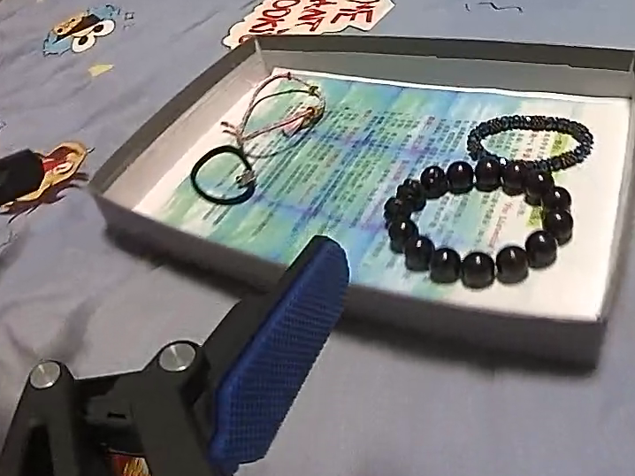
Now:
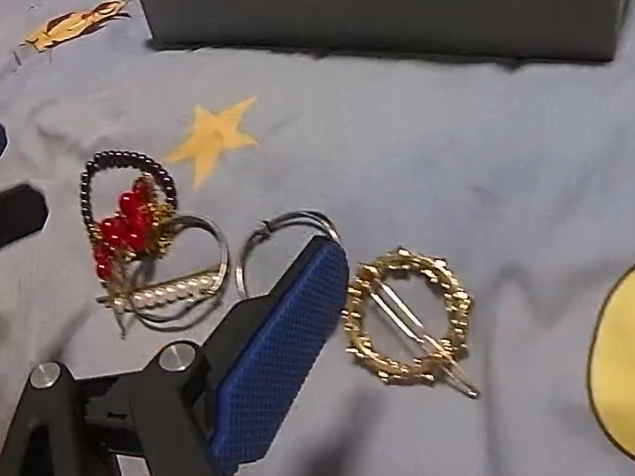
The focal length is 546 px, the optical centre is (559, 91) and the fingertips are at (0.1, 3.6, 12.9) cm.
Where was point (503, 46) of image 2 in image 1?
[479, 342]
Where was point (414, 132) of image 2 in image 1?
[387, 455]
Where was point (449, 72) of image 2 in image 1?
[420, 371]
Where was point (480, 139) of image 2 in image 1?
out of view
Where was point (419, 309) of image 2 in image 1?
out of view
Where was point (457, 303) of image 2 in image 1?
out of view
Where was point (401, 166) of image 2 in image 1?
out of view
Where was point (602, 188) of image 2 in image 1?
out of view
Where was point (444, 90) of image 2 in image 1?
[415, 401]
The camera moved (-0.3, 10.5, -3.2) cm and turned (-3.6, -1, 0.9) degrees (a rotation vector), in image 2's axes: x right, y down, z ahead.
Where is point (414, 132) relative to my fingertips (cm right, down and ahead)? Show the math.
Same point in image 1: (387, 455)
Lens distortion: too large to triangulate
Estimated depth ≈ 19.5 cm
Right of the camera = (x - centre x) * depth / focal length = (414 - 559) * 19.5 / 546 = -5.2 cm
Down from the camera = (y - centre y) * depth / focal length = (132 - 91) * 19.5 / 546 = 1.5 cm
From the fingertips = (right, down, depth) - fingertips = (-5.2, 1.5, 19.5) - (0.1, 3.6, 12.9) = (-5.3, -2.1, 6.6) cm
Would the fingertips close on that exact spot? no
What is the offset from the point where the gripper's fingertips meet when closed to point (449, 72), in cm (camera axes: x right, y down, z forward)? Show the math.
Same point in image 1: (420, 371)
Lens distortion: too large to triangulate
Estimated depth ≈ 22.3 cm
Right of the camera = (x - centre x) * depth / focal length = (449 - 559) * 22.3 / 546 = -4.5 cm
Down from the camera = (y - centre y) * depth / focal length = (72 - 91) * 22.3 / 546 = -0.8 cm
From the fingertips = (right, down, depth) - fingertips = (-4.5, -0.8, 22.3) - (0.1, 3.6, 12.9) = (-4.6, -4.4, 9.4) cm
Would the fingertips close on that exact spot? no
